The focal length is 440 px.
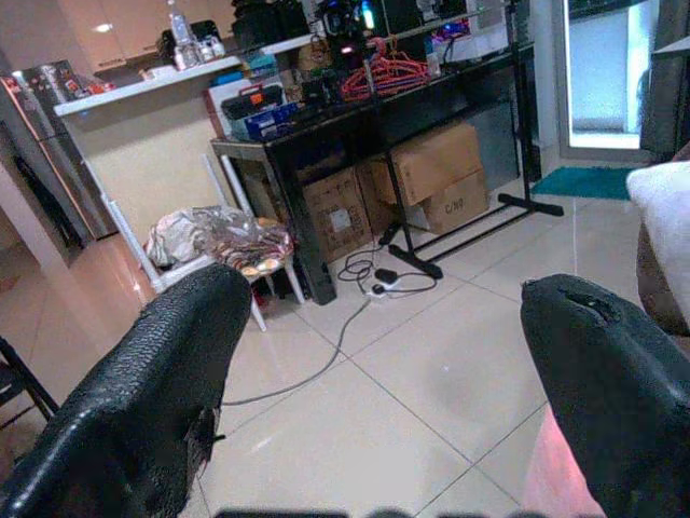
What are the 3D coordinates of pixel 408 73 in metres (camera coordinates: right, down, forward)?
(0.202, -0.649, 1.562)

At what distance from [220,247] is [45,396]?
701 millimetres

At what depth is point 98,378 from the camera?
0.061 meters

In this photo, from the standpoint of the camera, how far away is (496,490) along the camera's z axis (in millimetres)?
953

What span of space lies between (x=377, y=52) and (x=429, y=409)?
3.911 ft

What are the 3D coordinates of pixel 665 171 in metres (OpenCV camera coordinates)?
(0.291, -0.079, 0.408)

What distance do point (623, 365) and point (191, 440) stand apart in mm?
68

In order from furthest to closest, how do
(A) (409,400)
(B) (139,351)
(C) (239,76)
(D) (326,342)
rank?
(C) (239,76) → (D) (326,342) → (A) (409,400) → (B) (139,351)

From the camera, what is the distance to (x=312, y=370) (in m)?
1.454

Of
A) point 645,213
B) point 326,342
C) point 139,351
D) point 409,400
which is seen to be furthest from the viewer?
point 326,342

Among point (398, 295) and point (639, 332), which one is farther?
point (398, 295)

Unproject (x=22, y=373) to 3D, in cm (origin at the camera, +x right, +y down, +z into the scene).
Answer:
(-92.0, 32.7, 122.3)

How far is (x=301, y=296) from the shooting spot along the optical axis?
1.811 meters

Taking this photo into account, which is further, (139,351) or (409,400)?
(409,400)

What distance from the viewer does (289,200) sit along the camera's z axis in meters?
1.603

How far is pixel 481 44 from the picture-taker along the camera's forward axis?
184.2 cm

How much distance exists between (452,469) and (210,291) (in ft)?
3.569

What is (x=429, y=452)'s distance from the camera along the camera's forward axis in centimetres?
107.2

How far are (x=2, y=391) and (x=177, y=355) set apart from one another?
5.014 feet

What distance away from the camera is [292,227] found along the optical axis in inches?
65.23

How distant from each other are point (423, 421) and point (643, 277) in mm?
655

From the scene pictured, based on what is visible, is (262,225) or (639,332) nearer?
(639,332)

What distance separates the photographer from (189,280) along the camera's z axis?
0.091m
